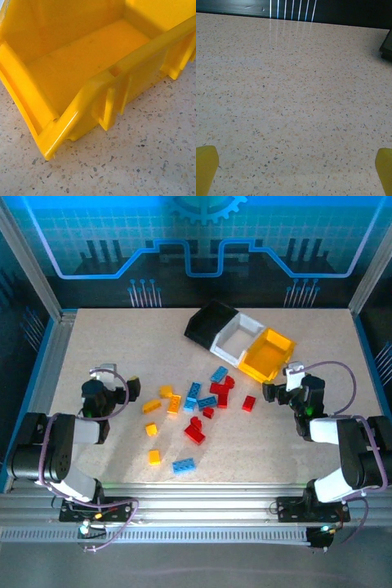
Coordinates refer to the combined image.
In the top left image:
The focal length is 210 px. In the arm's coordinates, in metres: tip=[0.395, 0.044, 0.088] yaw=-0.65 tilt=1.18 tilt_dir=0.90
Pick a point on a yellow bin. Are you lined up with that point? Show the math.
Yellow bin: pixel (91, 67)
Spot straight below the gripper: (97, 190)
Error right in the picture ≈ -0.005 m
Error up in the picture ≈ 0.114 m
Picture right, in the arm's axes = (cos(yaw), sin(yaw)) = (cos(-0.65), sin(-0.65)) = (0.796, -0.605)
Picture up, in the arm's axes = (-sin(yaw), cos(yaw)) = (0.605, 0.796)
Move = error right * picture right + error up * picture up = -0.005 * (0.796, -0.605) + 0.114 * (0.605, 0.796) = (0.065, 0.094) m
New position = tip + move = (0.395, 0.044) + (0.065, 0.094) = (0.460, 0.138) m
Length of the move = sqrt(0.065^2 + 0.094^2) = 0.114 m
Lined up (within 0.02 m)? 0.114 >= 0.02, so no
